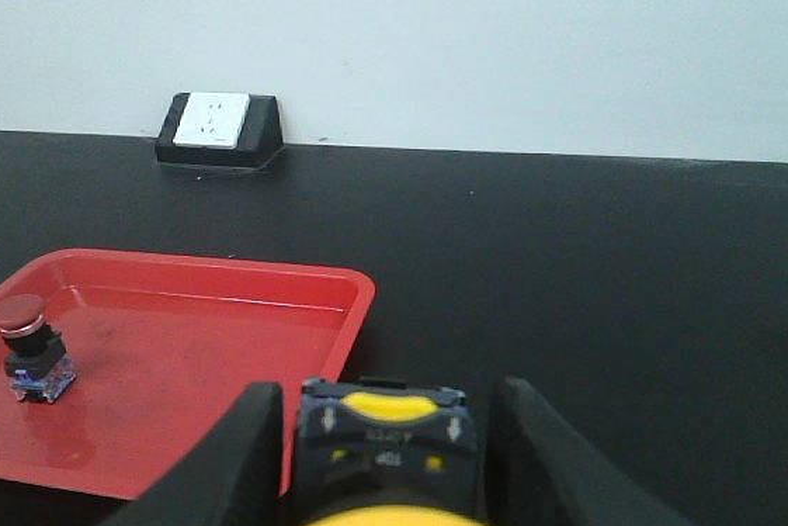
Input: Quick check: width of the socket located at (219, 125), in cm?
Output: approximately 9.0 centimetres
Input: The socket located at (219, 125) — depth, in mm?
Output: approximately 914 millimetres
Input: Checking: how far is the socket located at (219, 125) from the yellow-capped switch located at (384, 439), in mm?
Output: approximately 870 millimetres
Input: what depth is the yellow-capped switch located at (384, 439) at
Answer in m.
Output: approximately 0.095 metres
